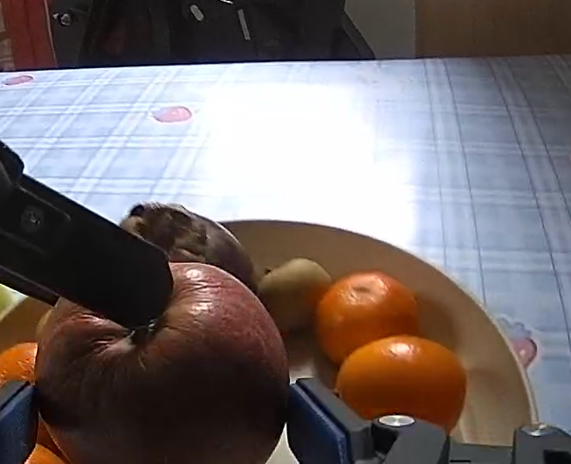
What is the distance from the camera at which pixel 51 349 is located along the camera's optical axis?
0.414 feet

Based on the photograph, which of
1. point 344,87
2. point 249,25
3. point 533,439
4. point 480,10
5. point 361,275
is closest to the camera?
point 533,439

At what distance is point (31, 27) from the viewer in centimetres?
121.8

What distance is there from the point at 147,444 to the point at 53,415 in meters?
0.022

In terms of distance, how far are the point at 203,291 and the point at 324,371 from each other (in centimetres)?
11.9

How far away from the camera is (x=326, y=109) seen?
1.405 ft

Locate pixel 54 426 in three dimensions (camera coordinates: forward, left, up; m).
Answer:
(0.127, 0.047, -0.041)

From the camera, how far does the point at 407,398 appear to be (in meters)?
0.198

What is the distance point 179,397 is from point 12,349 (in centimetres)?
12.2

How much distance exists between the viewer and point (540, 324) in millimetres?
263

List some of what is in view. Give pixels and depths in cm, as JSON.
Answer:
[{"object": "apple", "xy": [163, 387], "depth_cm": 11.9}, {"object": "bowl", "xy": [486, 326], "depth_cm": 22.6}]

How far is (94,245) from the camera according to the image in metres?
0.123

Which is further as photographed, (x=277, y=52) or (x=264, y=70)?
(x=277, y=52)

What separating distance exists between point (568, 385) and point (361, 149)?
0.193 metres

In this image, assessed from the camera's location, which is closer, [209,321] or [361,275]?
[209,321]

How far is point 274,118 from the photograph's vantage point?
0.421 m

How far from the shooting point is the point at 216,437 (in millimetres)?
123

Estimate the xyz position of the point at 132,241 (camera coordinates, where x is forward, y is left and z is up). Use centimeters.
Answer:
(12.5, 3.0, -0.2)
